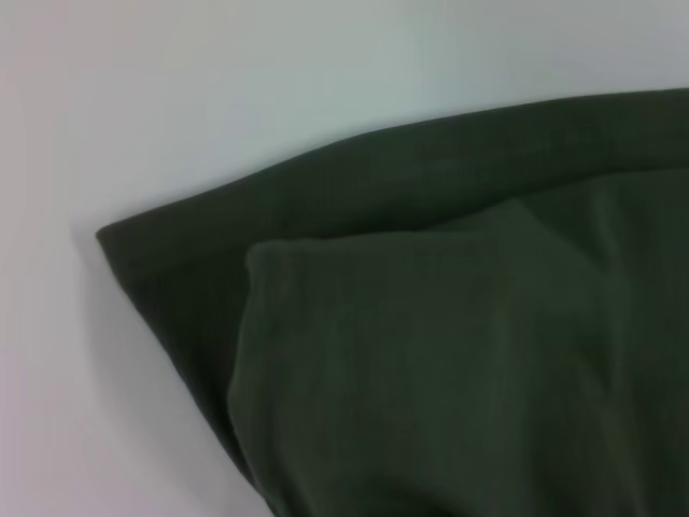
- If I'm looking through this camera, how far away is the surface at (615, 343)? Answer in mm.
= 235
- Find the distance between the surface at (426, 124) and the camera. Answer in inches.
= 9.4
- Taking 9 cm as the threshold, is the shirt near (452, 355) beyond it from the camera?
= yes
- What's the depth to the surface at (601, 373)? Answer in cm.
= 23.2
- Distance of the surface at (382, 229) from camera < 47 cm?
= yes
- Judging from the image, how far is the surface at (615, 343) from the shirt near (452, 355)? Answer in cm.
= 6.2
